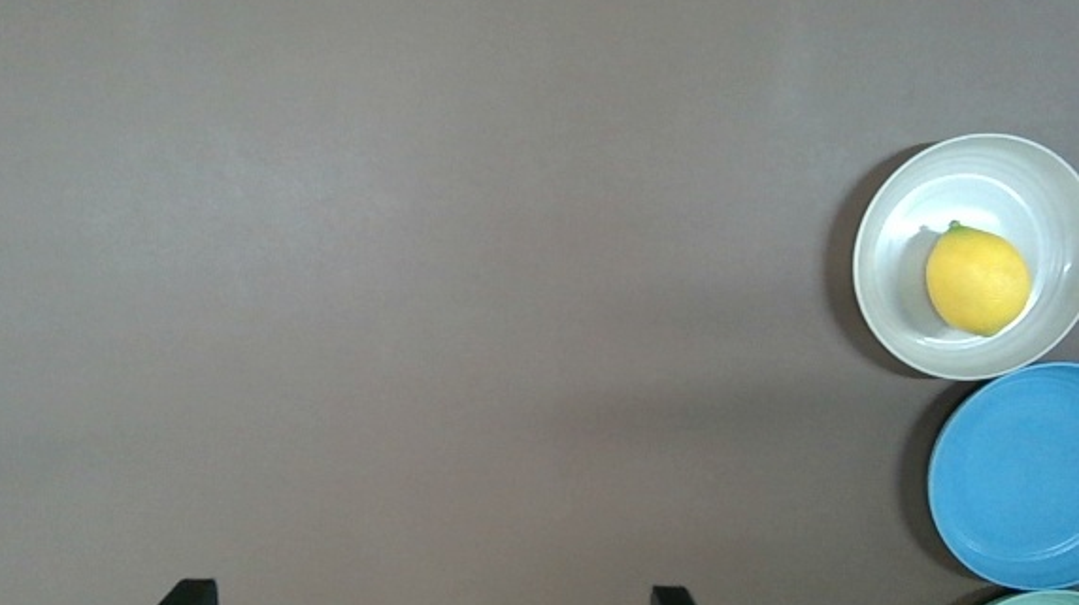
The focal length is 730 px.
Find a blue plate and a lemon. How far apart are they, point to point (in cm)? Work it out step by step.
Blue plate: at (1006, 455), depth ≈ 62.3 cm
Lemon: at (976, 272), depth ≈ 54.5 cm
Offset across the image ≈ 17.0 cm
Depth offset = 62.3 - 54.5 = 7.8 cm
Straight-line distance = sqrt(offset across the image^2 + depth offset^2) = sqrt(17.0^2 + 7.8^2) = 18.7 cm
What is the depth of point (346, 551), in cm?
64.4
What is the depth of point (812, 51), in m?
0.589
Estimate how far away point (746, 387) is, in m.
0.624
